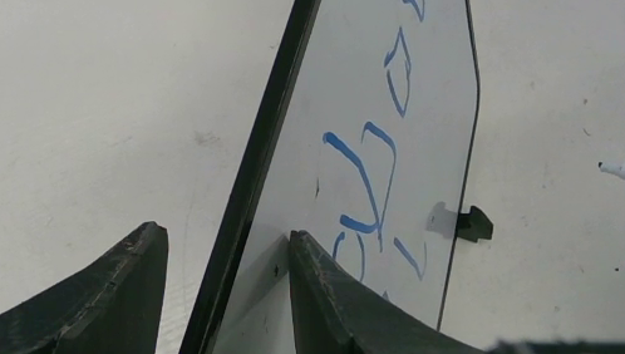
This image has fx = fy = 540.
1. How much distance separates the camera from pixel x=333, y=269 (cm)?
11.0
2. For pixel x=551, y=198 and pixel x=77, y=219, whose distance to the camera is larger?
pixel x=551, y=198
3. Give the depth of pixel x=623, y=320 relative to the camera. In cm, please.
43.1
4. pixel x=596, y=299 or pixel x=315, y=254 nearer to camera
pixel x=315, y=254
